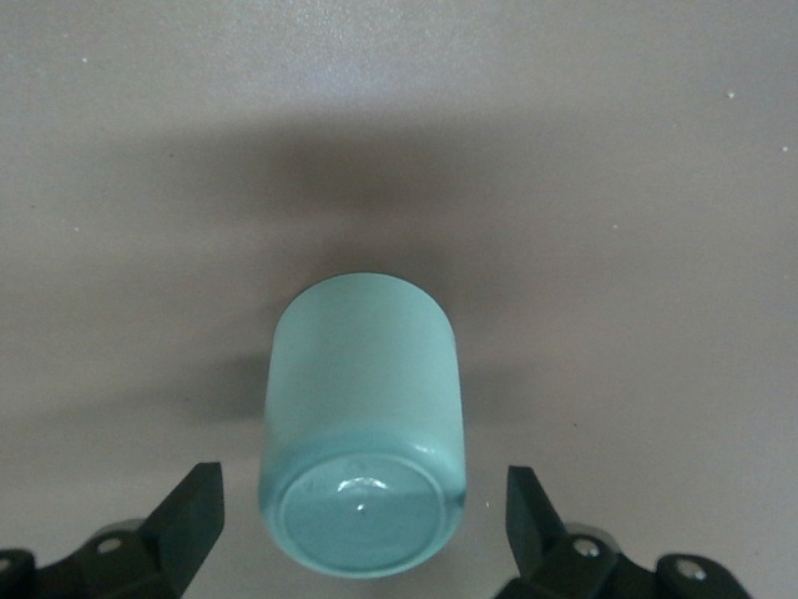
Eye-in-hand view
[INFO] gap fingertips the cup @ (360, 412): 5 centimeters
